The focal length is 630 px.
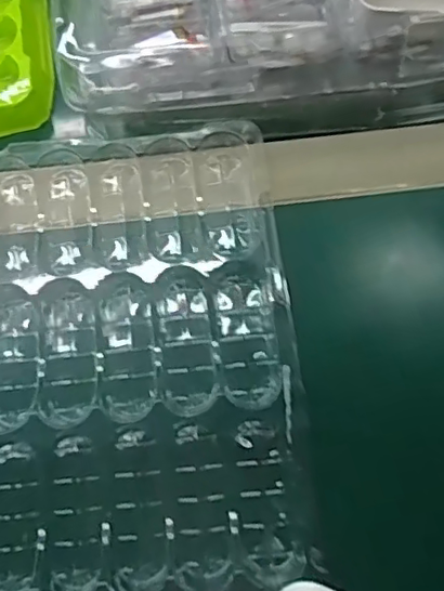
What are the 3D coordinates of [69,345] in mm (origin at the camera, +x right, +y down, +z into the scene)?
(-84, 26, 350)

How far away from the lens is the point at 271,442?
343mm

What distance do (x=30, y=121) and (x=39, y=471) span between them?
0.667 ft

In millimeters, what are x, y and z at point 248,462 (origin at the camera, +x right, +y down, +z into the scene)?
(12, 82, 340)

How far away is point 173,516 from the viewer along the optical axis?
337 millimetres

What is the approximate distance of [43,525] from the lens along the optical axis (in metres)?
0.332

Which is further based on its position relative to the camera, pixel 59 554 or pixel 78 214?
pixel 78 214

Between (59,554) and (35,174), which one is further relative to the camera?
(35,174)

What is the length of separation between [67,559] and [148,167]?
210 millimetres

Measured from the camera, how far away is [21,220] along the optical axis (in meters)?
0.364

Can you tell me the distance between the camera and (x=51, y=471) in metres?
0.340

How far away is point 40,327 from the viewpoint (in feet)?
1.164

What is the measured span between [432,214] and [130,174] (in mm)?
339

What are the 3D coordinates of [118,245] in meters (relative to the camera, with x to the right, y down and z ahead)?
(-0.060, -0.030, 0.361)

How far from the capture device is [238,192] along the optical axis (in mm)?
365

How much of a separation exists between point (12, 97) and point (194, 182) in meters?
0.120

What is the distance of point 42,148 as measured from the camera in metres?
0.351

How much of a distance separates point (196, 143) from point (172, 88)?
0.114 feet

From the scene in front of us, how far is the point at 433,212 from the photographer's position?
59.4cm

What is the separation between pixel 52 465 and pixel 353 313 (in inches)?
14.61
